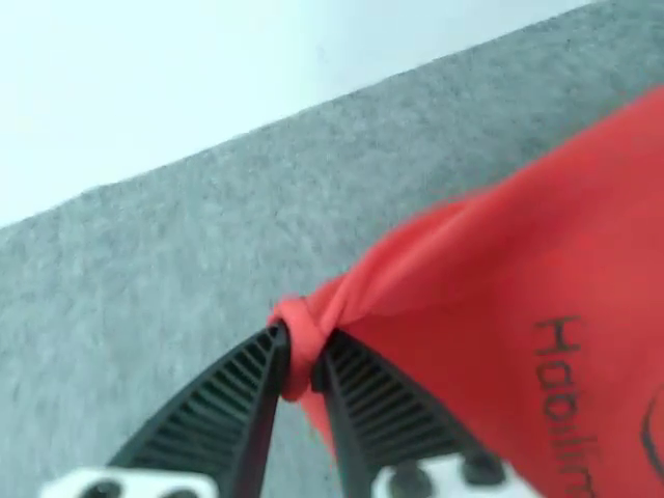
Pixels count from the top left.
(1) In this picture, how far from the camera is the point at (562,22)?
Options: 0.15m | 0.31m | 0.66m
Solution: 0.31m
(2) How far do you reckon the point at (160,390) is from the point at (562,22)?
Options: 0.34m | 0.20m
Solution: 0.34m
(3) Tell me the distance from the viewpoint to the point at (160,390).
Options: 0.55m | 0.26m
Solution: 0.26m
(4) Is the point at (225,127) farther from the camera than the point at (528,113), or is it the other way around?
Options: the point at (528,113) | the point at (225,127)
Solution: the point at (225,127)
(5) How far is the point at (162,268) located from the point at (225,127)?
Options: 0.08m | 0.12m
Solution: 0.12m
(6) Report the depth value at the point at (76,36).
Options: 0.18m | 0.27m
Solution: 0.27m
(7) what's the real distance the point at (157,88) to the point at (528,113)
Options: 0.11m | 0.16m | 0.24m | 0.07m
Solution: 0.24m
